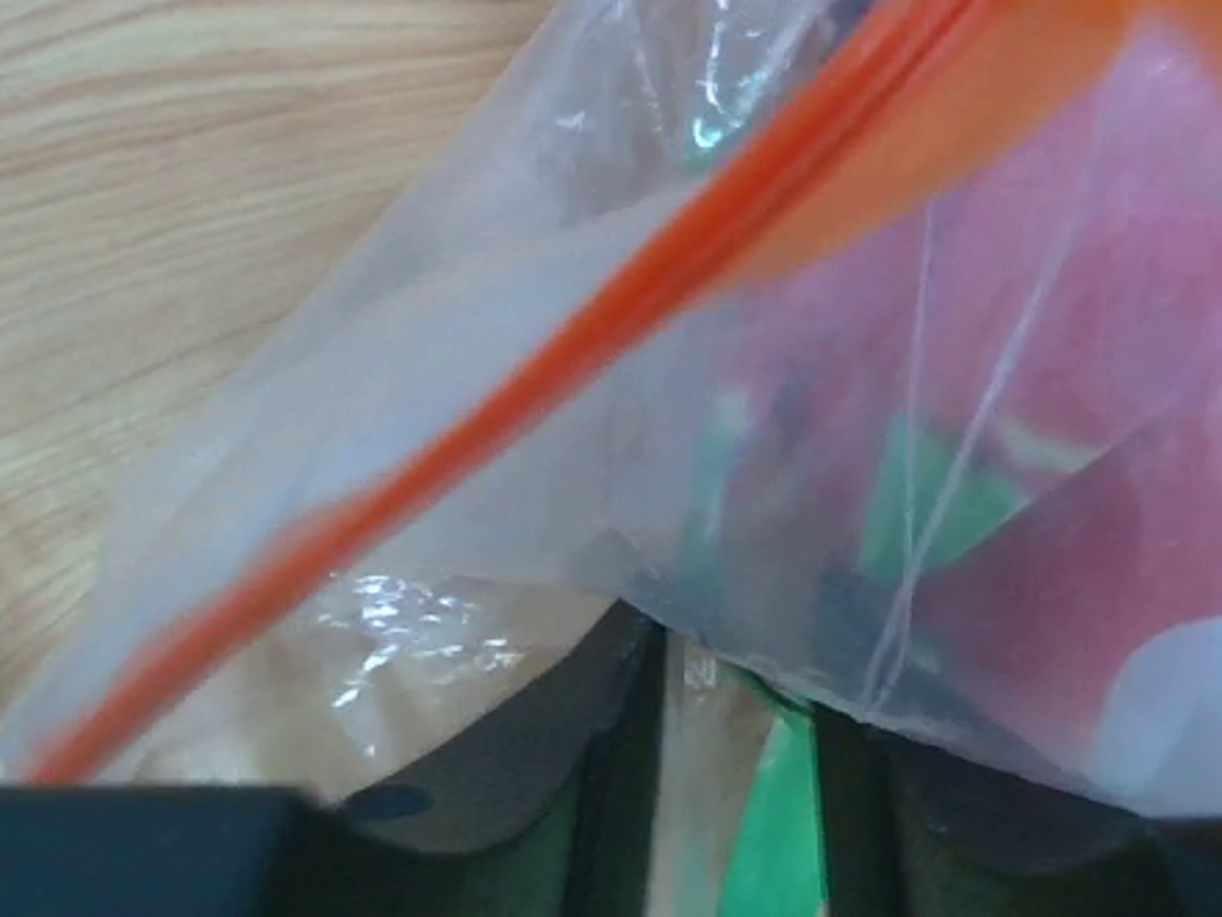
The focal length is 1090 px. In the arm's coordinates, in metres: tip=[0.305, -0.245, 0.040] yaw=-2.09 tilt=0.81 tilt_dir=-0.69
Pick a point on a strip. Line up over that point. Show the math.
Strip: at (757, 209)
Where the gripper would land: (725, 597)
Offset right in the picture ≈ 0.007 m
Offset up in the picture ≈ 0.059 m
Picture right, in the arm's axes = (cos(yaw), sin(yaw)) = (cos(-2.09), sin(-2.09)) = (-0.496, -0.868)
Picture up, in the arm's axes = (-sin(yaw), cos(yaw)) = (0.868, -0.496)
Move = offset right × picture right + offset up × picture up = 0.007 × (-0.496, -0.868) + 0.059 × (0.868, -0.496) = (0.048, -0.035) m
Goal = tip + move = (0.305, -0.245) + (0.048, -0.035) = (0.353, -0.280) m
Length of the move = √(0.048² + (-0.035)²) = 0.059 m
Lined up to begin with (within 0.02 m)? 0.059 ≥ 0.02, so no
